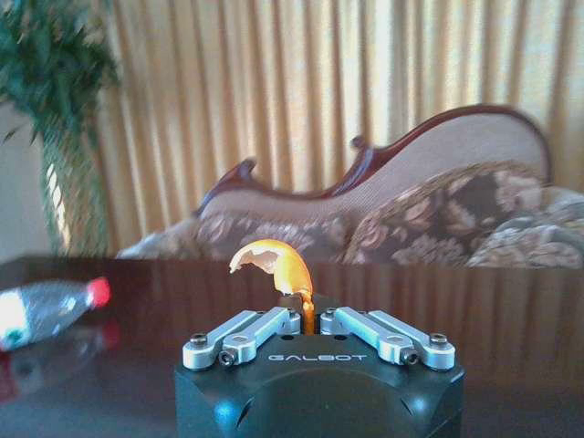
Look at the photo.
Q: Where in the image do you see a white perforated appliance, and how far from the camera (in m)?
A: no white perforated appliance visible
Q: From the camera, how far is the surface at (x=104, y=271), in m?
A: 0.63
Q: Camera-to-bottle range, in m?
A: 0.41
